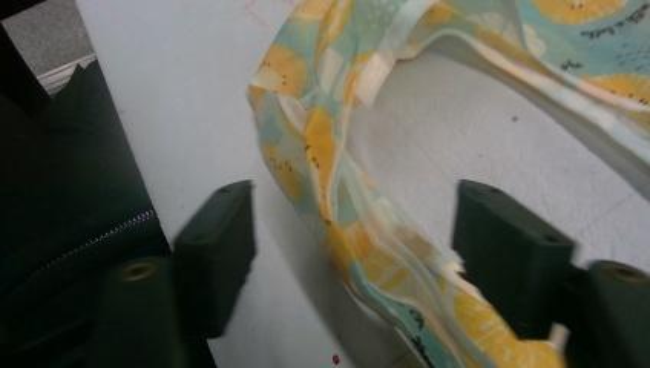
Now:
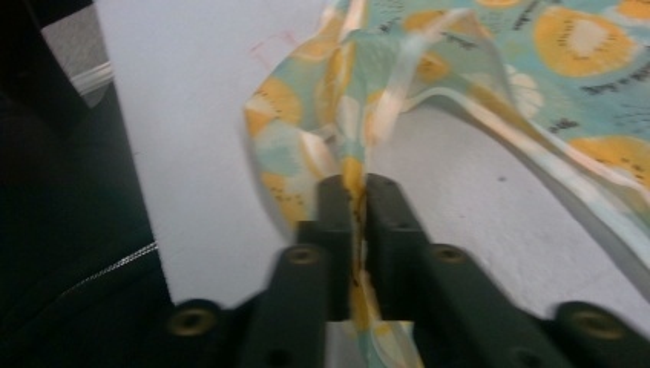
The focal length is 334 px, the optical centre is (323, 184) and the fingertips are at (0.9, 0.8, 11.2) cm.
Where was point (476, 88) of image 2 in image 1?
[482, 31]
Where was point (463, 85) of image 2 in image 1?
[471, 28]
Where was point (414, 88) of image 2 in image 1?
[419, 34]
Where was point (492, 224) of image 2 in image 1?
[511, 161]
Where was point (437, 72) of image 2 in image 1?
[442, 18]
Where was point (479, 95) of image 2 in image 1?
[486, 38]
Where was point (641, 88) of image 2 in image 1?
[638, 29]
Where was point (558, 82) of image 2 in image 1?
[558, 29]
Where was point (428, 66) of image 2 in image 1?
[431, 14]
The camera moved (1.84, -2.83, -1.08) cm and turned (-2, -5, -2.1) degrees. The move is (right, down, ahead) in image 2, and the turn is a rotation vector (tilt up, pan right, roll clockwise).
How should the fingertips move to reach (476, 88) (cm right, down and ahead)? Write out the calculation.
Match in image 1: (482, 31)
Lens distortion: small
With the camera's turn undone = (482, 31) rotated by (2, 5, 2.1) degrees = (529, 16)
Disparity in y = 16 - 88 = -72 px
Pixels from centre = 16 - 184 = -168 px
Depth = (focal length * move down - pixels from centre * move ahead) / disparity = (334 * (-2.83) - (-168) * (-1.08)) / (-72) = (-945.22 - 181.44) / (-72) = -1126.66 / (-72) = 15.6 cm
Right of the camera = (x - centre x) * depth / focal length = (476 - 323) * 15.6 / 334 = 7.1 cm
Down from the camera = (y - centre y) * depth / focal length = (88 - 184) * 15.6 / 334 = -4.5 cm
From the fingertips = (right, down, depth) - fingertips = (7.1, -4.5, 15.6) - (0.9, 0.8, 11.2) = (6.2, -5.3, 4.4) cm
If I closed now, would that point be between the fingertips? no
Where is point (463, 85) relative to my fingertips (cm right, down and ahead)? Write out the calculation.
Match in image 1: (471, 28)
Lens distortion: small
With the camera's turn undone = (471, 28) rotated by (2, 5, 2.1) degrees = (517, 12)
Disparity in y = 12 - 85 = -73 px
Pixels from centre = 12 - 184 = -172 px
Depth = (focal length * move down - pixels from centre * move ahead) / disparity = (334 * (-2.83) - (-172) * (-1.08)) / (-73) = (-945.22 - 185.76) / (-73) = -1130.98 / (-73) = 15.5 cm
Right of the camera = (x - centre x) * depth / focal length = (463 - 323) * 15.5 / 334 = 6.5 cm
Down from the camera = (y - centre y) * depth / focal length = (85 - 184) * 15.5 / 334 = -4.6 cm
From the fingertips = (right, down, depth) - fingertips = (6.5, -4.6, 15.5) - (0.9, 0.8, 11.2) = (5.6, -5.4, 4.3) cm
If I closed now, would that point be between the fingertips? no
